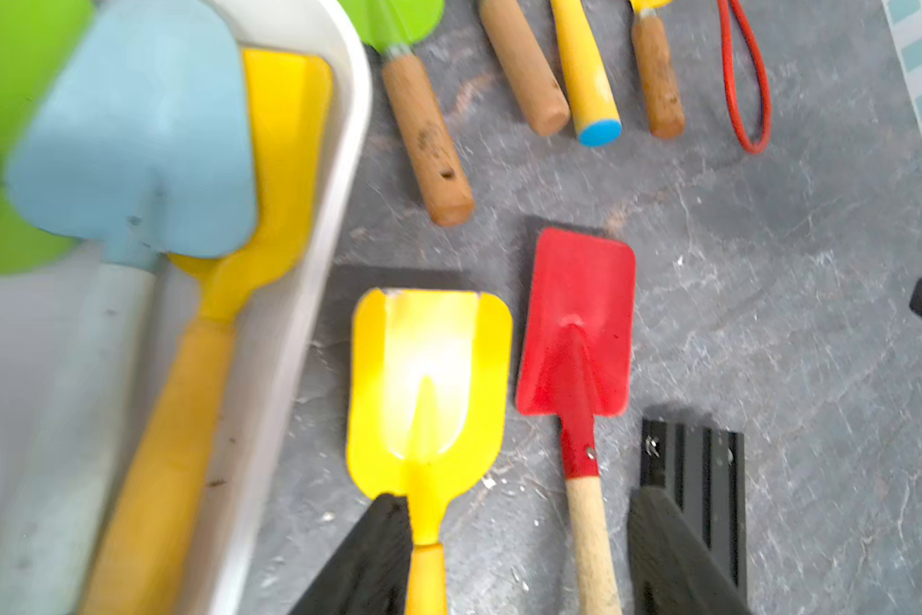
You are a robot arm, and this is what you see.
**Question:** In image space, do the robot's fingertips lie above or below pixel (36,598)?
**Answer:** Above

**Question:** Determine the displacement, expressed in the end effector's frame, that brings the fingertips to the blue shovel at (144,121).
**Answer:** Left: 13.7 centimetres, up: 4.9 centimetres and forward: 11.5 centimetres

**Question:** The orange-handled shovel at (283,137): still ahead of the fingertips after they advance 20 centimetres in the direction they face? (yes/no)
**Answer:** No

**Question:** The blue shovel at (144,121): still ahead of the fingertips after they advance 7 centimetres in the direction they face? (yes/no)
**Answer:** Yes

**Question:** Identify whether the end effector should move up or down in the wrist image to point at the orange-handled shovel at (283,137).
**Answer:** Up

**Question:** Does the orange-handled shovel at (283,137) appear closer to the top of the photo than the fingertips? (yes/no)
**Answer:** Yes

